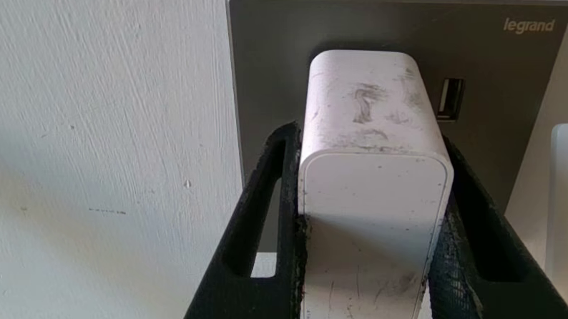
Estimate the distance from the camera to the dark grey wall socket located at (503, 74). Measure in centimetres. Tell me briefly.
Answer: Looks like 12.6cm.
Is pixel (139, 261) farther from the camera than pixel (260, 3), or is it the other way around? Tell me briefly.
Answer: Farther: pixel (139, 261)
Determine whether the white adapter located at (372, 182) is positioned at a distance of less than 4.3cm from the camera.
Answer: no
